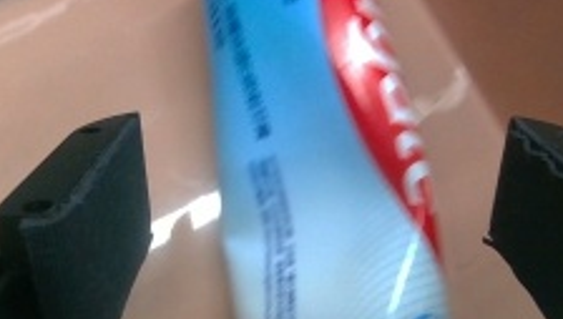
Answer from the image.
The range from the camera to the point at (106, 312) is 8.7 centimeters.
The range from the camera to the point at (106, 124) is 10.1 centimeters.
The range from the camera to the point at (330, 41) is 11.1 centimeters.
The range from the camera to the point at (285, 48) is 11.3 centimeters.
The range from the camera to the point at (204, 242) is 13.6 centimeters.
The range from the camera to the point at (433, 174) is 14.6 centimeters.
